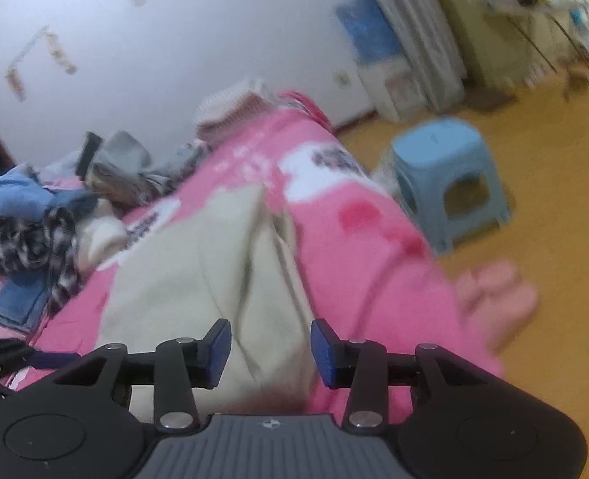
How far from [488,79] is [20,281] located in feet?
7.333

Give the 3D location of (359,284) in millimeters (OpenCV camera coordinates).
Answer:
(49, 34, 239)

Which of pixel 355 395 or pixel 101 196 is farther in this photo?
pixel 101 196

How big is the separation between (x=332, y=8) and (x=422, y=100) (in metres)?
0.752

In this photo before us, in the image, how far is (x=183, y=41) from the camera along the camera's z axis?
61.53 inches

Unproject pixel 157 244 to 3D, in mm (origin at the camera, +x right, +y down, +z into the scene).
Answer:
(-156, 5, 350)

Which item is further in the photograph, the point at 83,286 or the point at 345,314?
the point at 83,286

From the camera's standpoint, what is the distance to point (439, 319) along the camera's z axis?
0.202 m

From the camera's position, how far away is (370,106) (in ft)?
6.271

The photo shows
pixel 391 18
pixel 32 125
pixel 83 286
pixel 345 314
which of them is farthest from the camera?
pixel 32 125

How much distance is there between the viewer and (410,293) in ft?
0.739

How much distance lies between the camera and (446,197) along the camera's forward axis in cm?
85.3

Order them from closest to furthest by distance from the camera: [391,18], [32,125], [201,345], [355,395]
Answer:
[355,395] → [201,345] → [391,18] → [32,125]

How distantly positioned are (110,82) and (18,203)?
1459mm

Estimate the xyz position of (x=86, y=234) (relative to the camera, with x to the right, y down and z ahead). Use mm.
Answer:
(-488, -15, 651)

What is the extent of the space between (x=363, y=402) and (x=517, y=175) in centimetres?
119.4

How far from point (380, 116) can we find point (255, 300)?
196.7cm

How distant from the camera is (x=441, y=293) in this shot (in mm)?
227

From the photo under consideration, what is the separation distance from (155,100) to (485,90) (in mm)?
1948

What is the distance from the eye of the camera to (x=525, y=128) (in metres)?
1.098

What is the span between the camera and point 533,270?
0.660 metres

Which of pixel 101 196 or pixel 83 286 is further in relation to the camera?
pixel 101 196

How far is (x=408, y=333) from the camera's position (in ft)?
0.643
